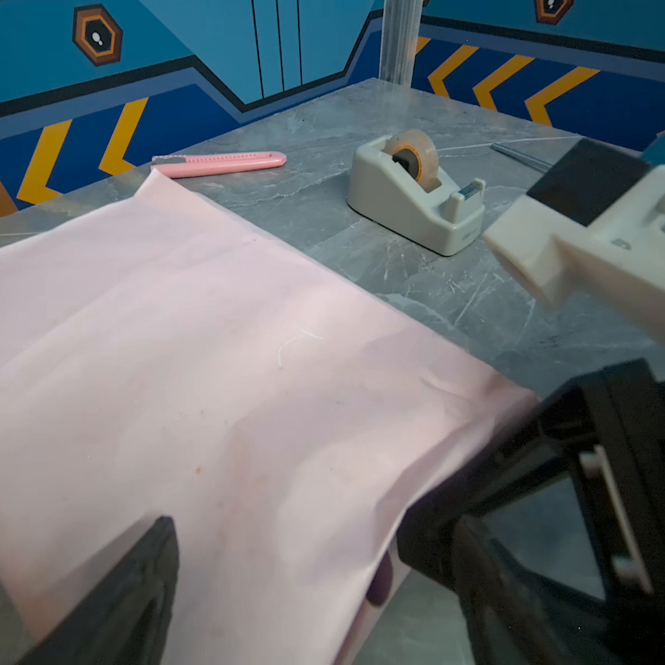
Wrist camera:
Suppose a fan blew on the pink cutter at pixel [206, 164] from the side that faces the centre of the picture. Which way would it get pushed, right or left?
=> Left
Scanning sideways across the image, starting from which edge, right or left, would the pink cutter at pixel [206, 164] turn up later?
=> Right
